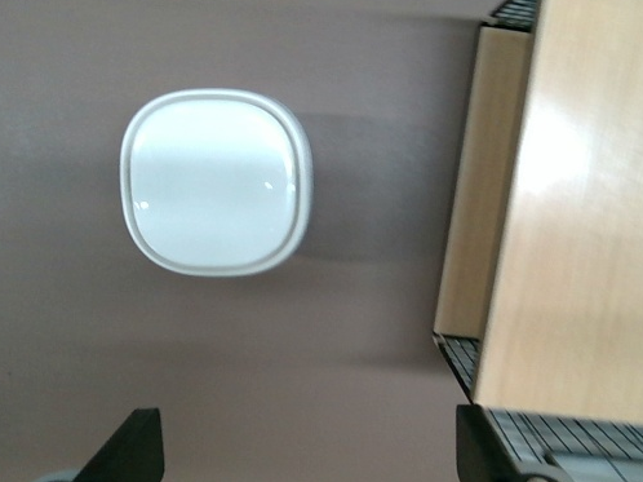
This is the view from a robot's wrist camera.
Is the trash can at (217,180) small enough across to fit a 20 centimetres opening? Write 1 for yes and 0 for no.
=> 1
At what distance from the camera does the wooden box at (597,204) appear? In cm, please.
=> 32.3
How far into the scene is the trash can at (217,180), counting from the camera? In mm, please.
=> 344
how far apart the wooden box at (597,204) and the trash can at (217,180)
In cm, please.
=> 25.4
